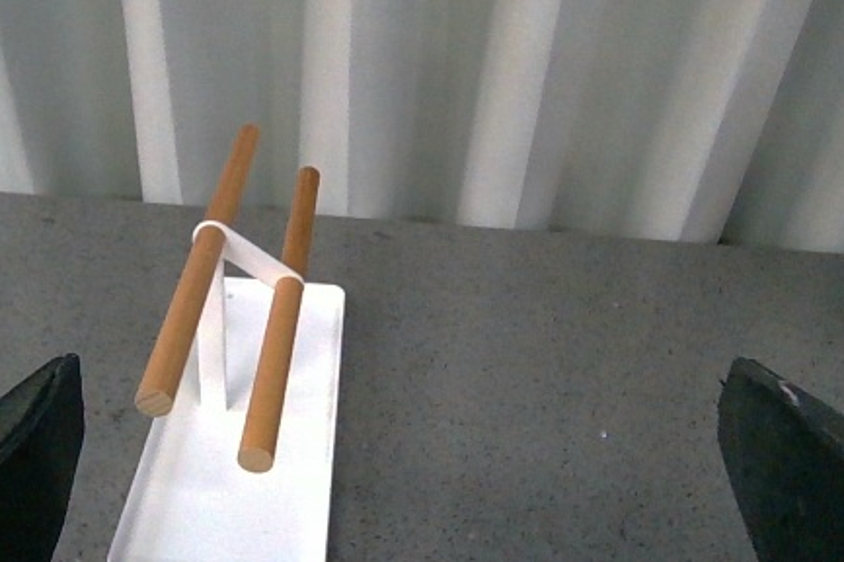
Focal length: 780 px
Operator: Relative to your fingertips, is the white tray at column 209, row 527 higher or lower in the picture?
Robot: lower
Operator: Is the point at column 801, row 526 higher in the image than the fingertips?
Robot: no
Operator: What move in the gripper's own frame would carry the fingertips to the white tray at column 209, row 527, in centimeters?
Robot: left 7cm, down 27cm and forward 19cm
